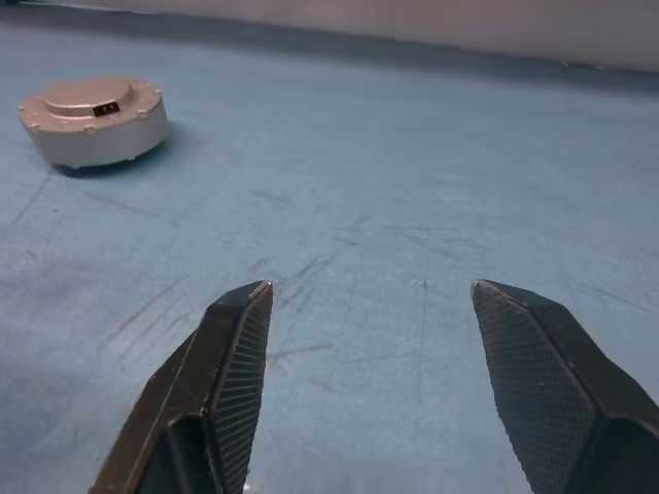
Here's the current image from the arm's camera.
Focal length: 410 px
> Range to the lid seen at (89, 97)? A rough figure will do.
~266 millimeters
> closer one? the point at (342, 397) / the point at (627, 192)
The point at (342, 397)
> Range to the point at (49, 132)? A rough figure will do.
~249 millimeters
> Estimate depth: the point at (630, 330). A rough figure will do.
~195 millimeters
